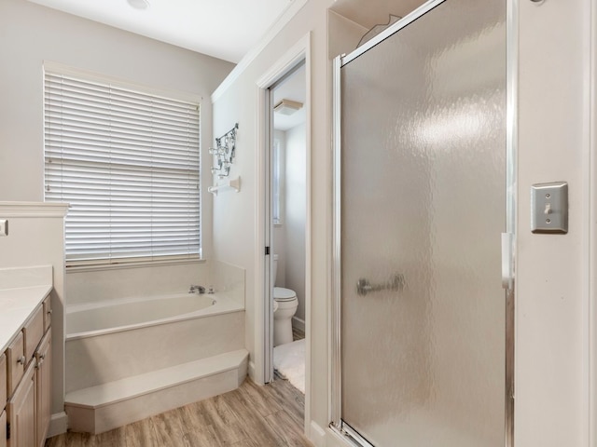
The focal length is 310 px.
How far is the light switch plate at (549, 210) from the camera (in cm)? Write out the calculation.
Edges: (549, 182), (549, 233)
True size: about 12.1 cm
Apparent size = 233 - 182 = 51 px
Depth = focal length * true size / apparent size = 310 * 12.1 / 51 = 73.5 cm
